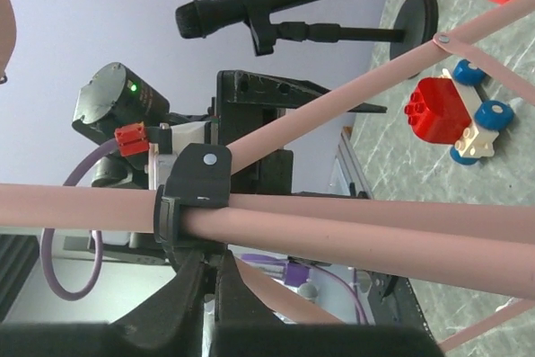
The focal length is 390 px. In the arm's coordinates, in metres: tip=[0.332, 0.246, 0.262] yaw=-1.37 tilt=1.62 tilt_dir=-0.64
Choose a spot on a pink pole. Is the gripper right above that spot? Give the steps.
Pink pole: at (279, 132)
Where the gripper would land: right of the image
Offset right in the image ≈ 0.050 m, ignoring height (the point only appears left of the landing spot because of the viewpoint)
Offset up in the image ≈ 0.022 m
Image right, in the arm's axes = (cos(yaw), sin(yaw)) = (cos(-1.37), sin(-1.37)) = (0.199, -0.980)
Image up, in the arm's axes = (-sin(yaw), cos(yaw)) = (0.980, 0.199)
Move = offset right · image right + offset up · image up = 0.050 · (0.199, -0.980) + 0.022 · (0.980, 0.199) = (0.032, -0.045) m
Target = tip + move = (0.332, 0.246) + (0.032, -0.045) = (0.364, 0.201) m
Distance to move = √(0.032² + (-0.045)²) = 0.055 m
Lined up (within 0.02 m)? 0.055 ≥ 0.02, so no
